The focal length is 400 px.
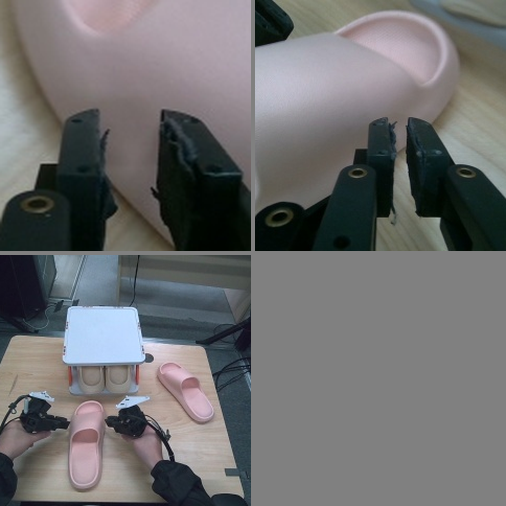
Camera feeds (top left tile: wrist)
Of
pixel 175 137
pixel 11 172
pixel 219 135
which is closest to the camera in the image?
pixel 175 137

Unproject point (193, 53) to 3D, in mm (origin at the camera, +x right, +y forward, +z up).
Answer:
(19, 115, 20)

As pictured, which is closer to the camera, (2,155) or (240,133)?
(240,133)

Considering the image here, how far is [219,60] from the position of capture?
113mm

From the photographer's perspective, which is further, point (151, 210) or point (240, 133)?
point (151, 210)

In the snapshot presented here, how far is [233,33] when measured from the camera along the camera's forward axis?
115mm

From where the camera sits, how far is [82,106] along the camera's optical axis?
12.6cm

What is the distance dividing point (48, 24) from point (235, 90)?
2.38 inches

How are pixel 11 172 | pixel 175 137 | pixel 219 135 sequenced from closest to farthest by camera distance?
pixel 175 137, pixel 219 135, pixel 11 172

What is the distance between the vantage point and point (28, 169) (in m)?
0.14

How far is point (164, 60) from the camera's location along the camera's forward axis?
0.12 metres

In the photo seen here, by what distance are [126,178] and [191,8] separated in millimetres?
54

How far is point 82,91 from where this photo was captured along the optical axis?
12.5cm

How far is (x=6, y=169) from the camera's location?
0.433 feet

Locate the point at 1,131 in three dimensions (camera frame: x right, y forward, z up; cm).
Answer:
(-4.4, 13.5, -0.2)

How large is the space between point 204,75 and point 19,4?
69 millimetres

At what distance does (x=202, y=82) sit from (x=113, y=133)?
0.03 metres

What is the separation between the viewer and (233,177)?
0.07m

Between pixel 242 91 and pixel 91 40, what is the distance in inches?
1.81

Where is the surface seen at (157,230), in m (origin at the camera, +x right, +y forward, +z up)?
(0.012, 0.148, -0.039)

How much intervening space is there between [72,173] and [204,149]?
0.091 feet

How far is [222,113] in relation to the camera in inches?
4.37
